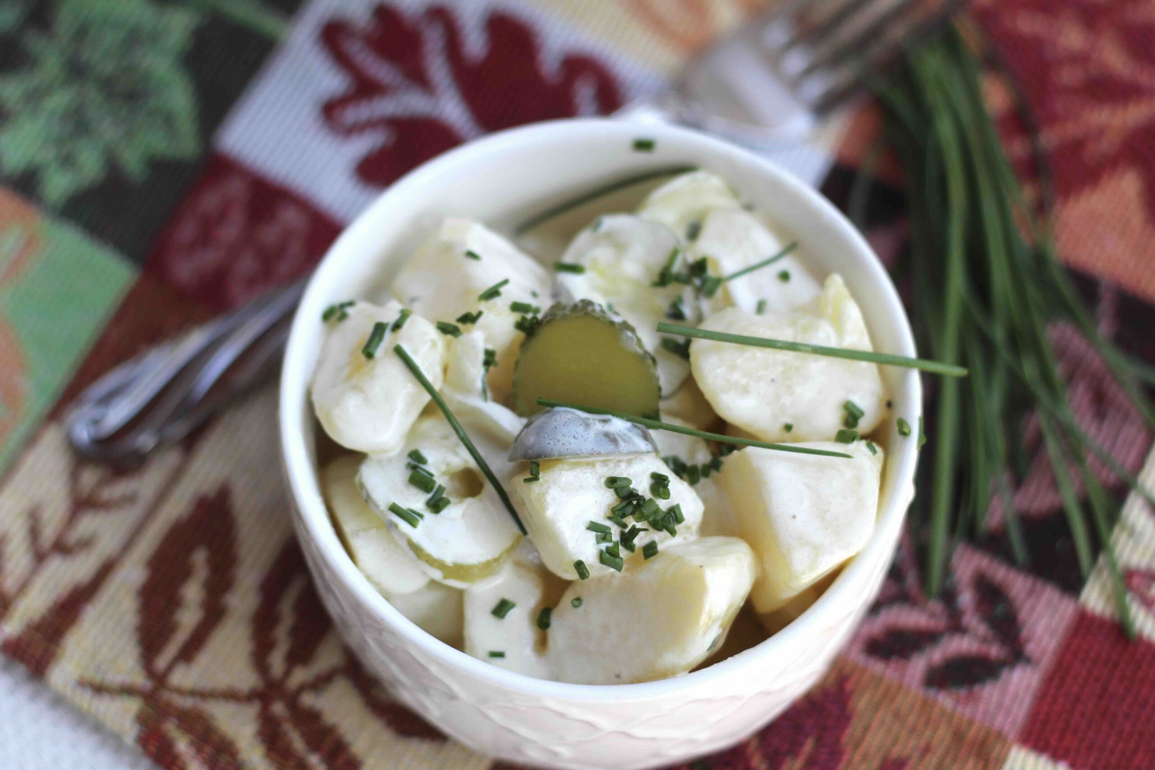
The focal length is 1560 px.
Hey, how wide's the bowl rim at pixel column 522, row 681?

11.4 centimetres

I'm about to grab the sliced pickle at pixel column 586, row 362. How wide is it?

2.4 centimetres

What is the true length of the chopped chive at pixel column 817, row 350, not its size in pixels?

5.5 centimetres

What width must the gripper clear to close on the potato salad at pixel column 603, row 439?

10.2 centimetres

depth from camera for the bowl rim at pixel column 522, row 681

26.3 centimetres

